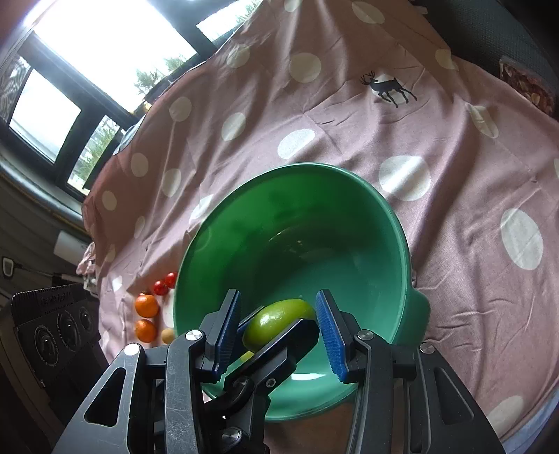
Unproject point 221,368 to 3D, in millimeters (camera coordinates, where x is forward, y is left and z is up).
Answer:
(71, 22, -50)

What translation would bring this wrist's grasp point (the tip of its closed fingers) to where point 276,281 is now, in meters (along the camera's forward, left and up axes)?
(0.102, 0.004, -0.009)

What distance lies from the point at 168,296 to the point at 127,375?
0.326 m

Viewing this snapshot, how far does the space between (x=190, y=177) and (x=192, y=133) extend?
0.123 meters

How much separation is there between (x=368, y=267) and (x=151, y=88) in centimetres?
136.7

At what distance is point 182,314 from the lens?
187 mm

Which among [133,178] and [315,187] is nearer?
[315,187]

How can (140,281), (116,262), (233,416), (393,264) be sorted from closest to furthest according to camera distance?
1. (233,416)
2. (393,264)
3. (140,281)
4. (116,262)

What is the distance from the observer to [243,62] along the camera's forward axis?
1.194 ft

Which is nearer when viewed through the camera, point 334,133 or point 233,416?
point 233,416

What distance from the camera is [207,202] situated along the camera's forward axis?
1.244ft

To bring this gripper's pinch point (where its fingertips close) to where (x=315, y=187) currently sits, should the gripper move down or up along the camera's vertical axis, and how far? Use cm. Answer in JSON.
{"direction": "up", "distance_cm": 8.4}

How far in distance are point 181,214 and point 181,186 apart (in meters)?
0.078

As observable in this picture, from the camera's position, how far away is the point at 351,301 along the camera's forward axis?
179mm

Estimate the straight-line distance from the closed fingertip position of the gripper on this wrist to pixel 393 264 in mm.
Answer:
79

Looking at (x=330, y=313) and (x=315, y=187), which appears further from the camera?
(x=315, y=187)

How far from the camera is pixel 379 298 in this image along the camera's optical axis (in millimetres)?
160

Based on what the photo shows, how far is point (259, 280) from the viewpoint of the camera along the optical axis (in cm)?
24.2

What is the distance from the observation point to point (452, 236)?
155 mm

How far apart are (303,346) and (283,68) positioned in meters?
0.474

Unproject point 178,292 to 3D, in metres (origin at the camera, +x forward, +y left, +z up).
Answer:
(0.195, 0.101, -0.053)

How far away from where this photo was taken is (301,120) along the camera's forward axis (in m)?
0.342

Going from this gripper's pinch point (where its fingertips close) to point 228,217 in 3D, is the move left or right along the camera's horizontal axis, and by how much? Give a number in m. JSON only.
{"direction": "left", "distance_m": 0.055}

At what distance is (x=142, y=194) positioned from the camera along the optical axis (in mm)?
531

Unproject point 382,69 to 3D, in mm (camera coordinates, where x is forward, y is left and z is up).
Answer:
(261, -185, 303)

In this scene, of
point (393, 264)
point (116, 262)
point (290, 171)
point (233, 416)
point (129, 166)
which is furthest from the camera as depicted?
point (116, 262)

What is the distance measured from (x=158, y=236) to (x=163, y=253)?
0.078 meters
